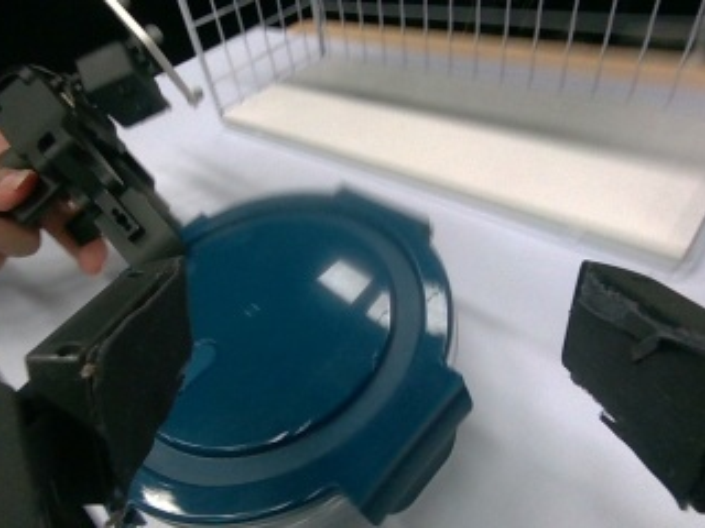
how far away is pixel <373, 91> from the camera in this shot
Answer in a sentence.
Pixel <373, 91> sits 449 mm from the camera.
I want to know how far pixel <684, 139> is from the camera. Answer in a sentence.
Pixel <684, 139> lies at roughly 335 mm from the camera.
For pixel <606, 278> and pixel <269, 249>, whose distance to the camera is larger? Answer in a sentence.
For pixel <606, 278> versus pixel <269, 249>, the deeper object is pixel <269, 249>.
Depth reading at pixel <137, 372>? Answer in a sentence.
Pixel <137, 372> is at a depth of 71 mm.
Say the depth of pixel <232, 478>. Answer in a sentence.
Pixel <232, 478> has a depth from the camera of 140 mm.
